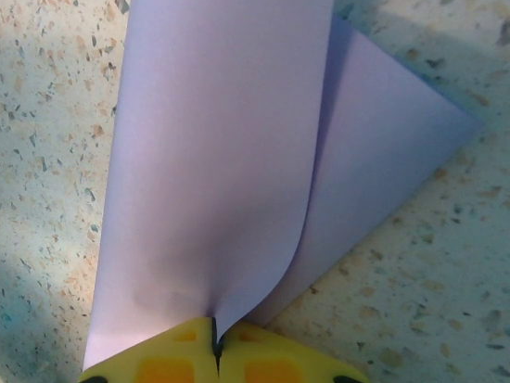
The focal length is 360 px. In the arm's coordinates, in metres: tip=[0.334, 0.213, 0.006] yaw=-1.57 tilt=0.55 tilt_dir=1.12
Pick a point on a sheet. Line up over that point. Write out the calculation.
Sheet: pixel (213, 143)
Going straight down, the gripper lands at: (222, 334)
Error right in the image ≈ 0.004 m
Error up in the image ≈ 0.049 m
Image right, in the arm's axes = (cos(yaw), sin(yaw)) = (cos(-1.57), sin(-1.57)) = (0.001, -1.000)
Image up, in the arm's axes = (-sin(yaw), cos(yaw)) = (1.000, 0.001)
Move = error right * image right + error up * image up = 0.004 * (0.001, -1.000) + 0.049 * (1.000, 0.001) = (0.049, -0.004) m
Target = tip + move = (0.334, 0.213) + (0.049, -0.004) = (0.383, 0.209) m
Distance to move = sqrt(0.049^2 + (-0.004)^2) = 0.049 m
Lined up to begin with (within 0.02 m)? 0.049 >= 0.02, so no
